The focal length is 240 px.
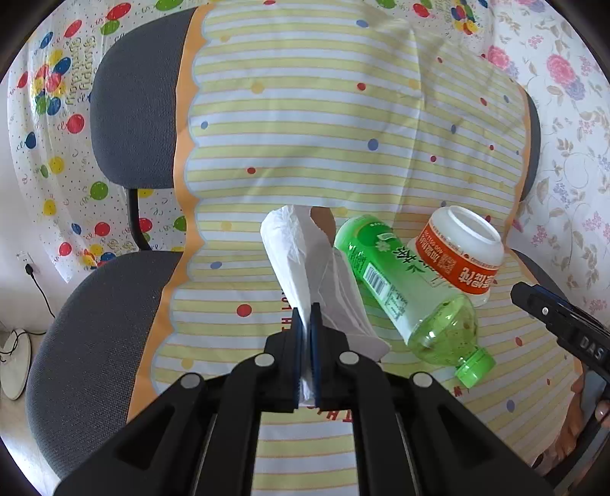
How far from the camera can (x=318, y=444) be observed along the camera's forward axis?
4.98 inches

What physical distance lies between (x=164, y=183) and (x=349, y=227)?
0.242 meters

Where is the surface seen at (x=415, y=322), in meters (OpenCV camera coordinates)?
(0.084, 0.049, 0.158)

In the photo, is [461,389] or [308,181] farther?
[308,181]

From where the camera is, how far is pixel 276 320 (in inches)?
8.43

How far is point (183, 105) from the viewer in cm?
20.6

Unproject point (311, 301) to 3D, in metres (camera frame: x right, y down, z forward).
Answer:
(0.004, 0.023, 0.122)

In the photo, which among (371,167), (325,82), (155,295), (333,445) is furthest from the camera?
(371,167)

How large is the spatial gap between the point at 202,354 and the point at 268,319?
71mm

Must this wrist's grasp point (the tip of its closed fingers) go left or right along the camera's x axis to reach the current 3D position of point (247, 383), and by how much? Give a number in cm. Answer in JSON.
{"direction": "left", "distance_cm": 1.8}

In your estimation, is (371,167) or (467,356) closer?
(467,356)

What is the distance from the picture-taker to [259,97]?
0.208 metres

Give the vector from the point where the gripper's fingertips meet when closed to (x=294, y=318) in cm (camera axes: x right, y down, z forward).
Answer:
(-0.4, -0.7, -2.4)

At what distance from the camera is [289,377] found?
7.2cm

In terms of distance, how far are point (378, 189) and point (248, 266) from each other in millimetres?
190

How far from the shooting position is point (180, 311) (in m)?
0.214

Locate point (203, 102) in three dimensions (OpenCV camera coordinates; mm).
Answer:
(-115, -176, 206)

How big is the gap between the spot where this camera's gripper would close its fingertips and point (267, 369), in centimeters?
5.9

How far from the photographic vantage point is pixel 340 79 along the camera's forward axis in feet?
0.651

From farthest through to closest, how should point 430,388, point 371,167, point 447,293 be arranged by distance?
point 371,167 > point 447,293 > point 430,388

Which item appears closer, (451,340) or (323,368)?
(323,368)

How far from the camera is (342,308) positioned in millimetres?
135

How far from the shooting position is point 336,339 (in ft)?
0.300

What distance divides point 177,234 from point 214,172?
325 mm

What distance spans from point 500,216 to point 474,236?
225 millimetres

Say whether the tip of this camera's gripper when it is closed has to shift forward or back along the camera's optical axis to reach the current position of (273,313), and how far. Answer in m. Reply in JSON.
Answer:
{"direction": "forward", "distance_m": 0.090}

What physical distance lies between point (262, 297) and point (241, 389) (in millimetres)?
175
